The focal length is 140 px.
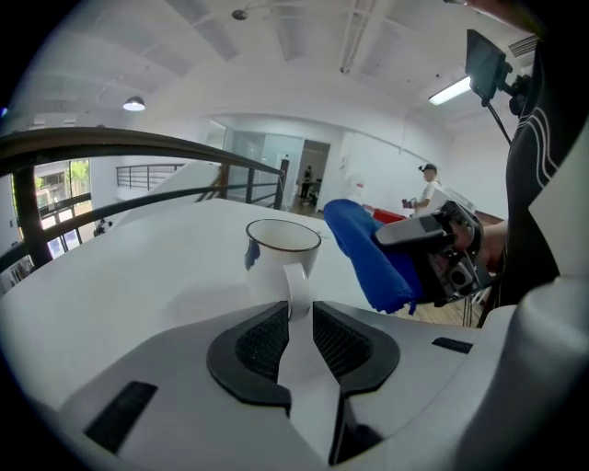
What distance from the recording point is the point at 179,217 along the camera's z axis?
357 mm

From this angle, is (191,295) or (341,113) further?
(341,113)

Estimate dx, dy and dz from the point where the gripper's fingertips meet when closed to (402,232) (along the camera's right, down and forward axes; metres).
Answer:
(0.104, -0.057, 0.021)

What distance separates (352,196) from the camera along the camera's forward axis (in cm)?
269.7

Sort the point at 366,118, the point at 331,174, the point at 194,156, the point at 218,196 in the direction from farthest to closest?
the point at 331,174 > the point at 218,196 > the point at 366,118 > the point at 194,156

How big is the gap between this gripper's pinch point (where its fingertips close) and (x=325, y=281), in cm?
14.3

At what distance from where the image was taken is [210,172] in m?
2.535

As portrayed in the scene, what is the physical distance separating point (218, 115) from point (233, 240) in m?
4.015

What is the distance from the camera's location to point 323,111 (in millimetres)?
2293

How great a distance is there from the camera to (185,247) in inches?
9.45

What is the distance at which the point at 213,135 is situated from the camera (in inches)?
138.52

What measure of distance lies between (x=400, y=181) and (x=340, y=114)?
6.446 feet

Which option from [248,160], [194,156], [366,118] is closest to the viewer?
[194,156]

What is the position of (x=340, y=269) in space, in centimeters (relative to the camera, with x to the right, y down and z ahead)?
(8.8, 7.4, 29.2)

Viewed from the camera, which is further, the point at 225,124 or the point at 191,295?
the point at 225,124

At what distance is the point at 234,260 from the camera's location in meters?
0.247

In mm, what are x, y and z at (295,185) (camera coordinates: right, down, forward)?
(-132, -1821, 4924)

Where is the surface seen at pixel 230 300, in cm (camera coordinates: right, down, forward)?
(-9.2, 8.7, 16.5)

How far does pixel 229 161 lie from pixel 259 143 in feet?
14.992

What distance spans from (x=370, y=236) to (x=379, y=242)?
0.012m

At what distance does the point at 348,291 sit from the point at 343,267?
77mm

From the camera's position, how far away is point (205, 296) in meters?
0.159

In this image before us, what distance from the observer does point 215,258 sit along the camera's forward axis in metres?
0.237

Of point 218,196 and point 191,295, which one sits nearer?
point 191,295

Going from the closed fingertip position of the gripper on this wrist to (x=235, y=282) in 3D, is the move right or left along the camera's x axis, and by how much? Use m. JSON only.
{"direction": "left", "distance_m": 0.107}

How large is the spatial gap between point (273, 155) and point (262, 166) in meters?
3.662

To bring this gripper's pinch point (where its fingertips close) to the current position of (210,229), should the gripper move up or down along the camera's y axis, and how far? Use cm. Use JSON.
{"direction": "up", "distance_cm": 6.9}
